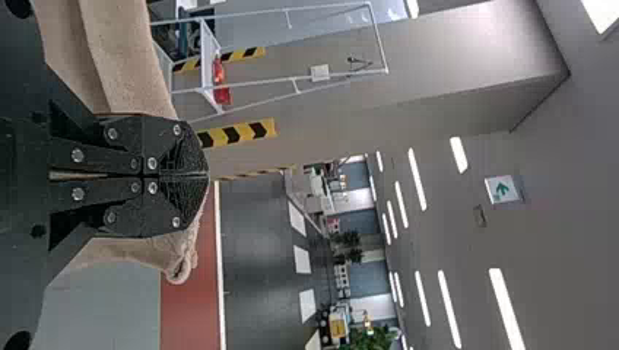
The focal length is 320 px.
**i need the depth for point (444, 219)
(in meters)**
About 5.063 meters from the camera.

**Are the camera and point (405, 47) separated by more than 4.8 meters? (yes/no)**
No.

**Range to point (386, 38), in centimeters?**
Its depth is about 218.6 centimeters.

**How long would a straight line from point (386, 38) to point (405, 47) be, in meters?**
They're about 0.149 meters apart.

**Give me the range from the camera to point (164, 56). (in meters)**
It's about 2.268 meters away.

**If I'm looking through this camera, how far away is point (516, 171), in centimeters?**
It's 274.7 centimeters away.

